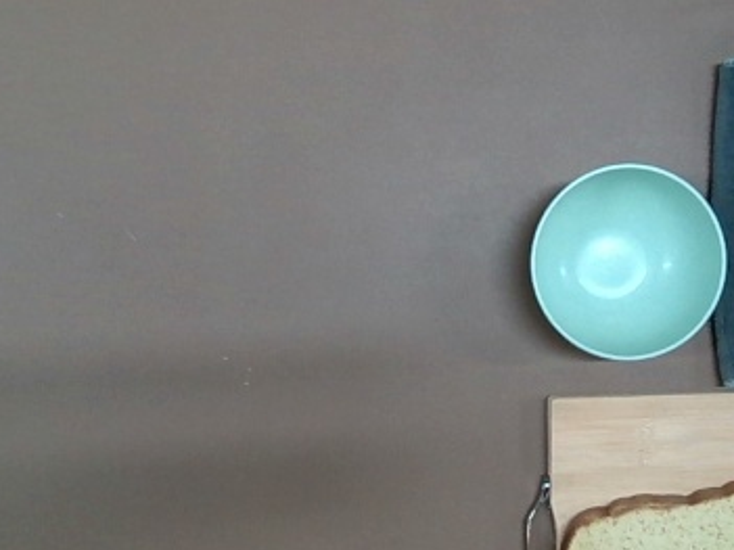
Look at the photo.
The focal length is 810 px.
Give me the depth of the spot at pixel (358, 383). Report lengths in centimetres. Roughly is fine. 61 cm
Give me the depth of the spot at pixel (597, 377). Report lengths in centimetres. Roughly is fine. 60 cm
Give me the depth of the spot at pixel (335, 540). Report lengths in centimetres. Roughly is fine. 61 cm
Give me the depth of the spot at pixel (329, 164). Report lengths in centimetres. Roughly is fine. 61 cm
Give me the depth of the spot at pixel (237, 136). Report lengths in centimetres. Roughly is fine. 61 cm
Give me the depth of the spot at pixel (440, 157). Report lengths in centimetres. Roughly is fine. 60 cm
